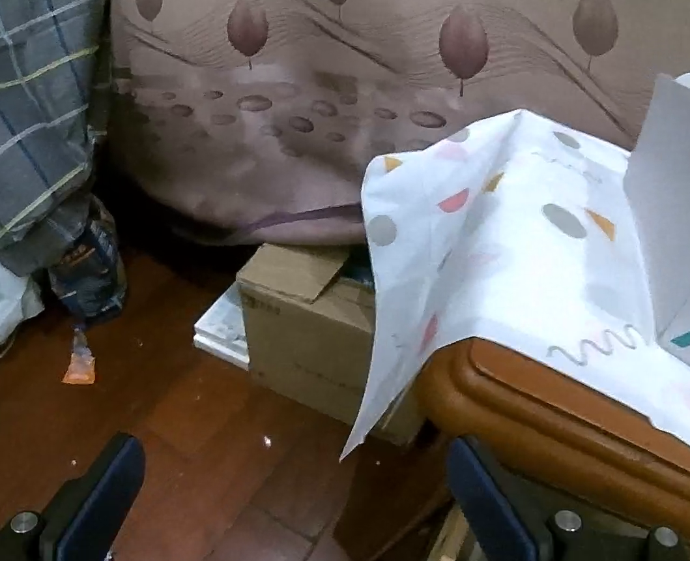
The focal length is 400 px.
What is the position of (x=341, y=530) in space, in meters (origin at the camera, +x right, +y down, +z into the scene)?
(0.004, 0.353, 0.492)

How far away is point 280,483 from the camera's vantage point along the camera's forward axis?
0.538 meters

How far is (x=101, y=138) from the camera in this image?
718mm

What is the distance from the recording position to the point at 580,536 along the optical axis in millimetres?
60

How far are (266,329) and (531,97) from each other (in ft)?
1.518

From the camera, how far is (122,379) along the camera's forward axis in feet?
2.091

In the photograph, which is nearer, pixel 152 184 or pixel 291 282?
pixel 291 282

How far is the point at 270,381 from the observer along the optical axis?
647mm

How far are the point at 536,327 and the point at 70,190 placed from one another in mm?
676

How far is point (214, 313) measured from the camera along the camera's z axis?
724 millimetres

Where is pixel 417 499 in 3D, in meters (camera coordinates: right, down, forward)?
(0.119, 0.326, 0.538)

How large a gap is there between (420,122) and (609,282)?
347 mm

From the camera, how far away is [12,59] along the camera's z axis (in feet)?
1.438

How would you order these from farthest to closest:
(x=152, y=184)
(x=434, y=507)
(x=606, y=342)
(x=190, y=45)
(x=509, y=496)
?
(x=152, y=184) → (x=190, y=45) → (x=434, y=507) → (x=606, y=342) → (x=509, y=496)

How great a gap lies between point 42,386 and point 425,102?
811 millimetres

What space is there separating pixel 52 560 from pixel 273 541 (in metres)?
0.525

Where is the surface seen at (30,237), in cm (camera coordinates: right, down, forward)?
(-52.2, -9.0, 52.3)

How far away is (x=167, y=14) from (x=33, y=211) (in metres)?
0.364

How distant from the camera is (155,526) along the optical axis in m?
0.454

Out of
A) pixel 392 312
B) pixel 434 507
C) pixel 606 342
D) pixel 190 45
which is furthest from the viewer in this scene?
pixel 190 45

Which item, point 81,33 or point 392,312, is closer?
point 392,312

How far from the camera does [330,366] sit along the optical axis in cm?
54.2
